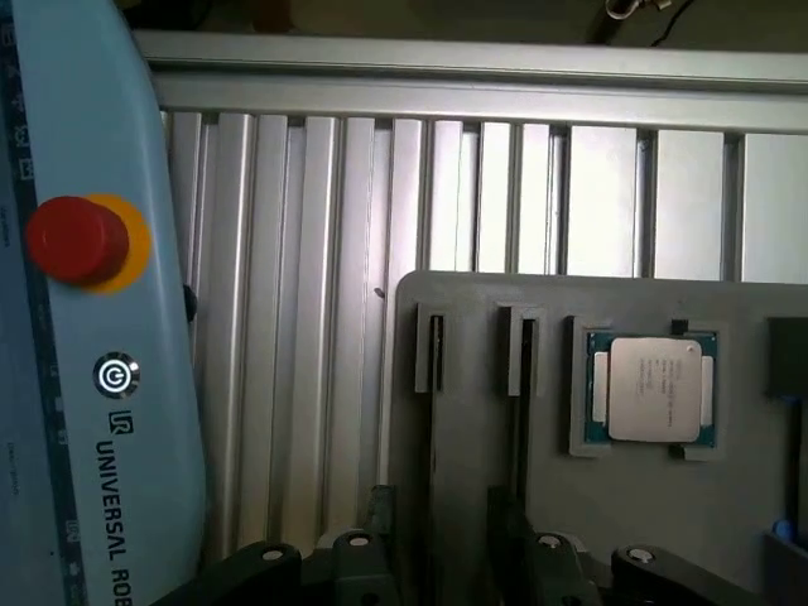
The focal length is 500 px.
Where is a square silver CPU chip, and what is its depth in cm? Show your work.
Pixel: (654, 373)
Opposite edges: (655, 337), (655, 441)
Size in pixels = 441 - 337 = 104 px
True size ≈ 4.2 cm
Distance from the camera = focal length * true size / size in pixels = 500 * 4.2 / 104 = 20.2 cm
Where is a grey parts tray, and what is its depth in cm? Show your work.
Pixel: (493, 388)
Opposite edges: (391, 436), (792, 450)
Size in pixels = sqrt((792 - 391)^2 + (450 - 436)^2) = 401 px
True size ≈ 17.2 cm
Distance from the camera = focal length * true size / size in pixels = 500 * 17.2 / 401 = 21.4 cm
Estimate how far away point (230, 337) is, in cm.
22.4
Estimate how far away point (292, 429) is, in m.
0.223
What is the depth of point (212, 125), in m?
0.231
